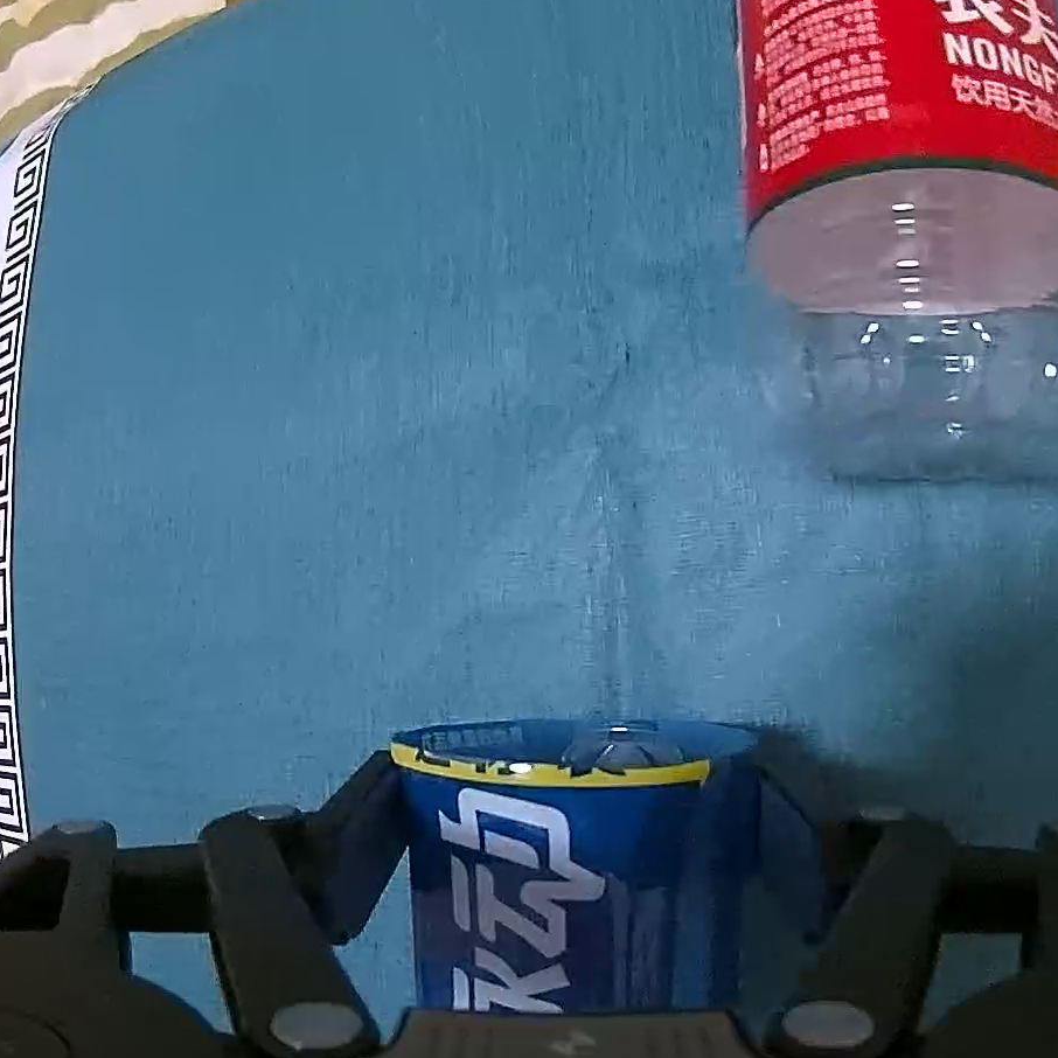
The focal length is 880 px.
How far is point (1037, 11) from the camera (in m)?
0.10
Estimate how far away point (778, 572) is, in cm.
16.8
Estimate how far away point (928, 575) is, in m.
0.16
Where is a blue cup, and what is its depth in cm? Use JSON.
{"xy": [585, 862], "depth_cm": 10.5}
